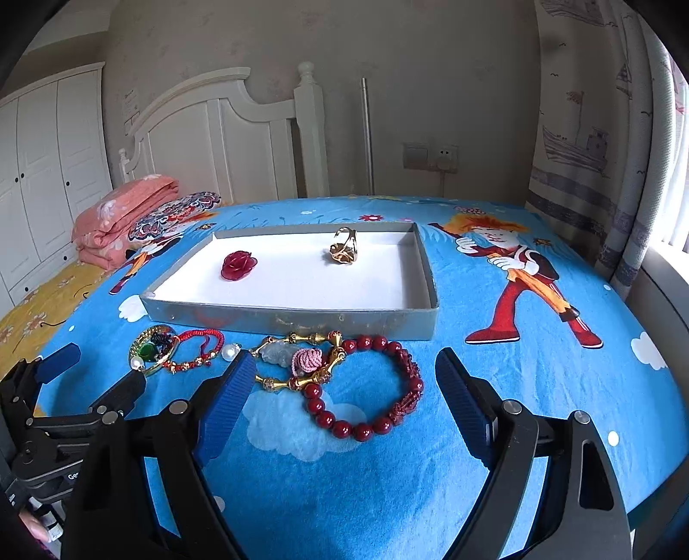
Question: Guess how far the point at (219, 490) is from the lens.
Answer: 11 cm

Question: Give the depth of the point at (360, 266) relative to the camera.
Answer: 30 cm

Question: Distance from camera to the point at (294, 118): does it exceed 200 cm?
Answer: Nope

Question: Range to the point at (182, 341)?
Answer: 21 cm

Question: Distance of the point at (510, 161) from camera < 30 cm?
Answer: Nope

